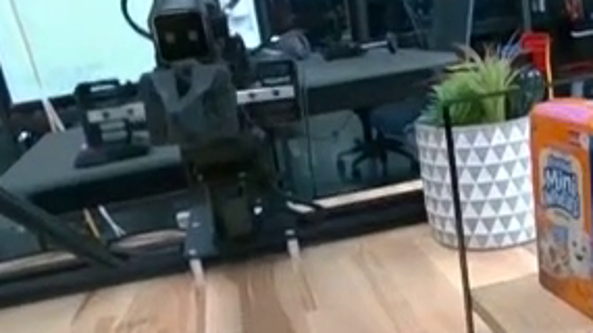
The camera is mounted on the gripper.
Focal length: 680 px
Operator: Which one's nearer, the point at (548, 40) or the point at (304, 232)?
Robot: the point at (304, 232)
Operator: In this picture, how far from the camera is the point at (352, 313)? (Unit: m)
Robot: 0.577 meters
Operator: How far is the point at (94, 26) from where the picture was taken? (Unit: m)
Robot: 2.976 meters
Operator: How far apart are the point at (504, 115) and the point at (252, 315) in real space, point to point? (Unit: m)
Robot: 0.305 meters
